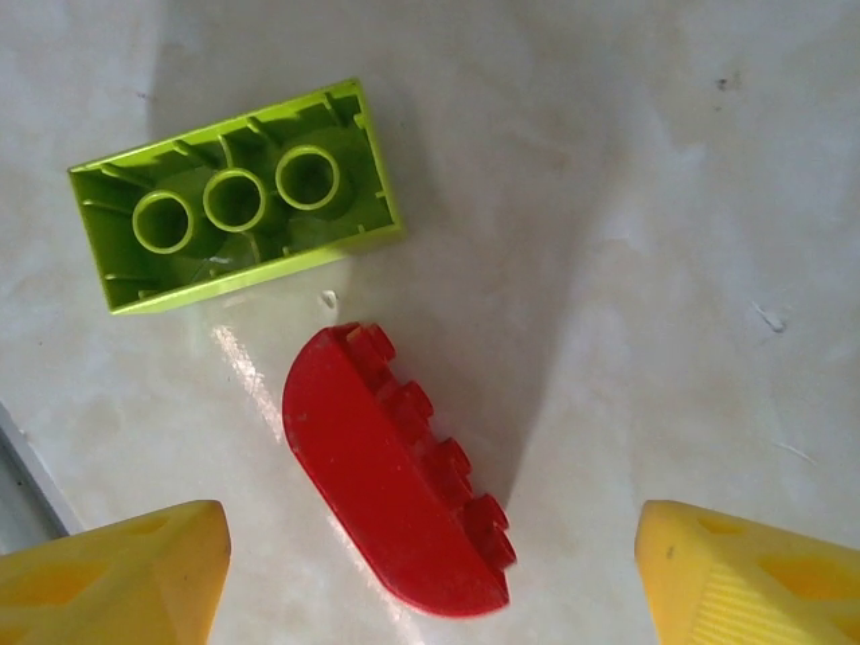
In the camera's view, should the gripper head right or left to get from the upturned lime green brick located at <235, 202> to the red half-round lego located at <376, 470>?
right
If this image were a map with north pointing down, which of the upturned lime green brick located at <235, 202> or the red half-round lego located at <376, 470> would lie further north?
the red half-round lego
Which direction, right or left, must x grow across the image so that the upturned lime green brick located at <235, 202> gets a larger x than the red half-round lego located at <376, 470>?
left
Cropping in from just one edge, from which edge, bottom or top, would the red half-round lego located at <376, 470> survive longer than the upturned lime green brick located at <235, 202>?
top
